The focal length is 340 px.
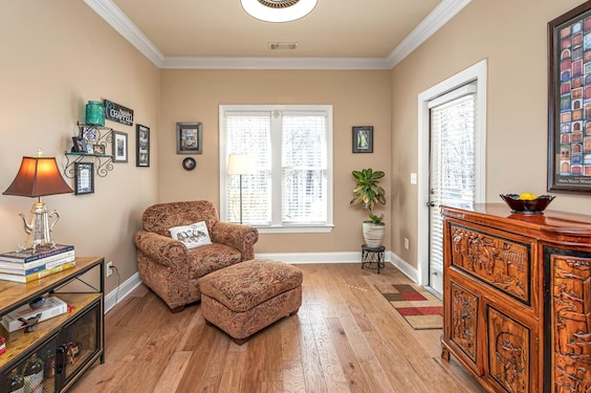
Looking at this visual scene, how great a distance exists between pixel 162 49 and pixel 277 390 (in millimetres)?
4041

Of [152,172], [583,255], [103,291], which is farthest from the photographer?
[152,172]

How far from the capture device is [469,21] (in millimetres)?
2865

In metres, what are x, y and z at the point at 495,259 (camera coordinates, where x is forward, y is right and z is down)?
(1.74, 1.03, 0.33)

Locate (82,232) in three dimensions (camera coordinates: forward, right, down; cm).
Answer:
(279, -177, 30)

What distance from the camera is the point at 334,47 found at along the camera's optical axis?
4179 millimetres

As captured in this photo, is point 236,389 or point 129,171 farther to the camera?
point 129,171

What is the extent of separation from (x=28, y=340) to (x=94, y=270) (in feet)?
4.30

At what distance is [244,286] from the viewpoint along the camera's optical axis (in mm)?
2558

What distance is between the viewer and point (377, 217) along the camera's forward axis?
4451 millimetres

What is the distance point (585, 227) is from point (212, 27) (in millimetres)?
3598

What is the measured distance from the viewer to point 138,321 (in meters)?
2.95

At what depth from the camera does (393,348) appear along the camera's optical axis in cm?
249

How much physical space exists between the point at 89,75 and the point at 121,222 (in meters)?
1.43

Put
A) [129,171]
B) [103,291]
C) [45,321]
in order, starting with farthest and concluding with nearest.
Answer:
[129,171] > [103,291] > [45,321]

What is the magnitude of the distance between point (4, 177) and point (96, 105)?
3.30 ft

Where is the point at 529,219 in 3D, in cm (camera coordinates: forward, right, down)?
(157, 109, 11)

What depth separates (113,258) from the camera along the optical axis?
3.32 metres

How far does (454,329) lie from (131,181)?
11.2 feet

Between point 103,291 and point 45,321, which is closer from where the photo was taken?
point 45,321

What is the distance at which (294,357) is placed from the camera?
2362mm

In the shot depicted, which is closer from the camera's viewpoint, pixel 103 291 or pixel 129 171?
pixel 103 291

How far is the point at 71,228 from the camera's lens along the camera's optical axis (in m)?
2.66
